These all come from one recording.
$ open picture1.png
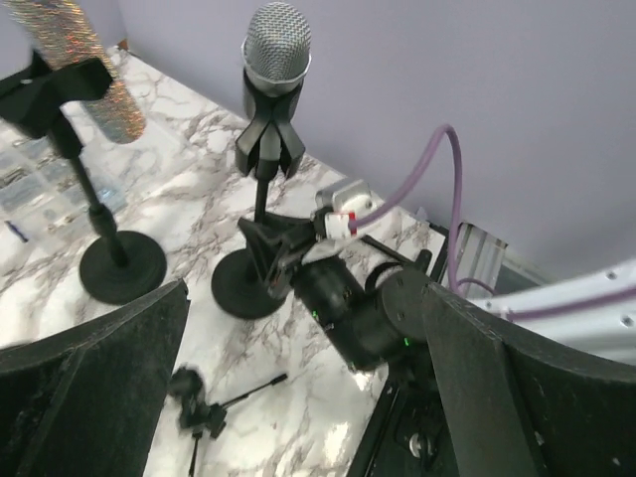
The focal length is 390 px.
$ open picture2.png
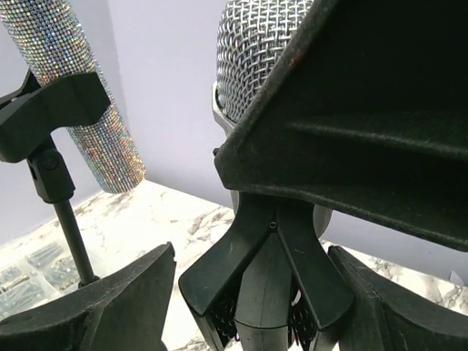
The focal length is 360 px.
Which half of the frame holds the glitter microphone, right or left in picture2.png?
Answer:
left
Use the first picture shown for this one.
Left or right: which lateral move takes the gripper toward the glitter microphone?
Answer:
left
